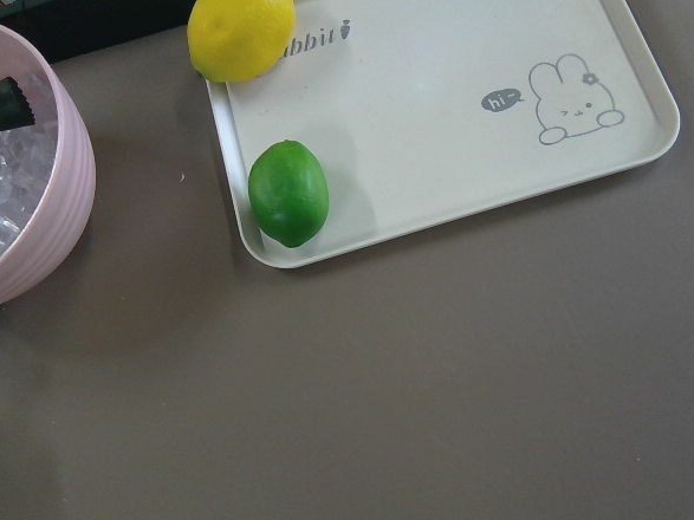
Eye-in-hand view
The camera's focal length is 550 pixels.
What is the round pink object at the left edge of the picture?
It is a pink ribbed container, like a bowl or bucket, with clear ice-like pieces inside.
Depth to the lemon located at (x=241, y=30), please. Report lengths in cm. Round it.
38
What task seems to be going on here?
Possibly moving fruit onto or off a tray.
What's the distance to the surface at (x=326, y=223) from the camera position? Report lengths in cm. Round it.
39
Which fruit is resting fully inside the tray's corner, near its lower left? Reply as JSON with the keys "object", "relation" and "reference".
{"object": "green lime", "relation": "on", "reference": "white tray"}
